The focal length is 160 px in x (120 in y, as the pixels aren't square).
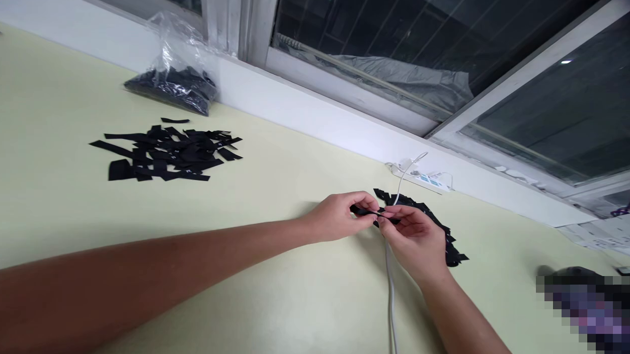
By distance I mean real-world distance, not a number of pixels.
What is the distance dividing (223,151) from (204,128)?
115mm

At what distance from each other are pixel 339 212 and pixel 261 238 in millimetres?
106

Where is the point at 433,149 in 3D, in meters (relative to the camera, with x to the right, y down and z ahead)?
(0.397, -0.124, 0.513)

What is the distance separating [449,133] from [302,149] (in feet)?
1.674

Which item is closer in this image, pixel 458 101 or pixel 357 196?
pixel 357 196

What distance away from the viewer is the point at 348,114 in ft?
1.596

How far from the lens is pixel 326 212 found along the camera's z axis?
0.224 meters

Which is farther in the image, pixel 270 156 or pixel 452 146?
pixel 452 146

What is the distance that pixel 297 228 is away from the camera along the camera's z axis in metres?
0.204

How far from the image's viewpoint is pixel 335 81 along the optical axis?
50.1 centimetres

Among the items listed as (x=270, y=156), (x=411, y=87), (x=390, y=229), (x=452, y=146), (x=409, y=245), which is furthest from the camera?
(x=411, y=87)

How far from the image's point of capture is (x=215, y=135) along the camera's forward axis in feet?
1.218

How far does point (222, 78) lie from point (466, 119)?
74.3 cm

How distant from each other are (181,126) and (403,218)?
1.650 ft

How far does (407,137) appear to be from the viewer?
50.8cm

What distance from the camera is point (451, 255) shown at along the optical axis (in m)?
0.342

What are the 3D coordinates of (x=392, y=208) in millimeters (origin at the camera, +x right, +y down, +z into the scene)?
(123, 66, 249)

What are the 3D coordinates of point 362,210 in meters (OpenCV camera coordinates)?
(0.079, 0.073, 0.265)

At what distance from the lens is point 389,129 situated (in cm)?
50.0

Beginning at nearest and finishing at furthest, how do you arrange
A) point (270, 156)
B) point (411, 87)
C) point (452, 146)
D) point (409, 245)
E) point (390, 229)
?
point (409, 245)
point (390, 229)
point (270, 156)
point (452, 146)
point (411, 87)

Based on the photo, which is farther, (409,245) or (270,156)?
(270,156)

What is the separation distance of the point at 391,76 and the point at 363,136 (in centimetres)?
36.7

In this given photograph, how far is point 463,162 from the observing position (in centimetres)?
54.4
